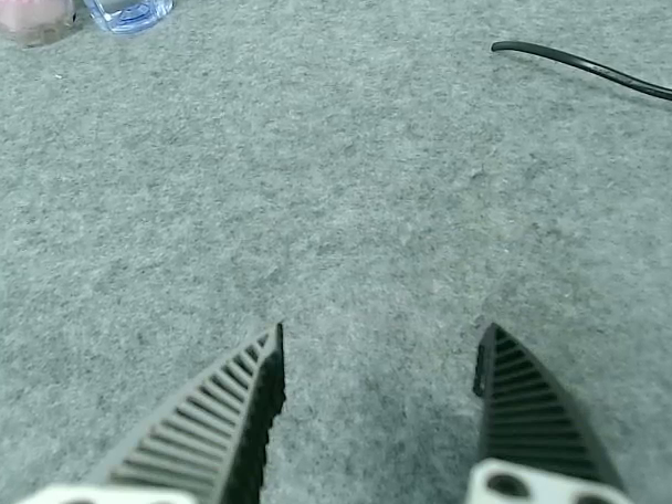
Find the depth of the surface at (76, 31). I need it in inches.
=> 15.0
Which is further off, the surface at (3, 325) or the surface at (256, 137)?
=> surface at (256, 137)
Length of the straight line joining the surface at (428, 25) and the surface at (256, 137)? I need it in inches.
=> 5.7
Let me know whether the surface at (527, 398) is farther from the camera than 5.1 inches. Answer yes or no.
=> no
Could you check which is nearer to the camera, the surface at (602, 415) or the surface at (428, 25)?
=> surface at (602, 415)
